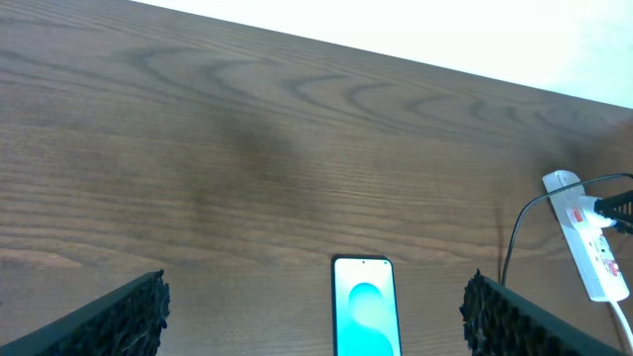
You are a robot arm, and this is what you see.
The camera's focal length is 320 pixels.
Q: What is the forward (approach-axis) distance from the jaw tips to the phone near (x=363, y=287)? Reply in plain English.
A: Around 20.3 cm to go.
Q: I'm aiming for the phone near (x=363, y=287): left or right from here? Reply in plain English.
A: The answer is right.
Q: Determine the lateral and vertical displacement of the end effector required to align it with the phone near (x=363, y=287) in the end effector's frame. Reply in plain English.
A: Move the gripper 5.1 cm right and 19.9 cm down.
